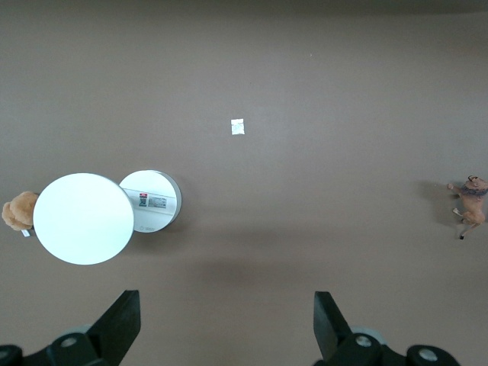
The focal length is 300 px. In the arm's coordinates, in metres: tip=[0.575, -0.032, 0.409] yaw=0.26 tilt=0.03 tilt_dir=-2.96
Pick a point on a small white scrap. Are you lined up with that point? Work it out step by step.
Small white scrap: at (238, 123)
Spot straight below the gripper: (247, 199)
Offset right in the image: about -0.015 m
Offset up in the image: about 0.148 m
Image right, in the arm's axes = (cos(yaw), sin(yaw)) = (cos(0.26), sin(0.26)) = (0.966, 0.257)
Image up, in the arm's axes = (-sin(yaw), cos(yaw)) = (-0.257, 0.966)
Move = offset right * image right + offset up * image up = -0.015 * (0.966, 0.257) + 0.148 * (-0.257, 0.966) = (-0.053, 0.139) m
Target = tip + move = (0.575, -0.032) + (-0.053, 0.139) = (0.522, 0.107) m
Length of the move = sqrt((-0.053)^2 + 0.139^2) = 0.149 m
Lined up (within 0.02 m)? 0.149 >= 0.02, so no
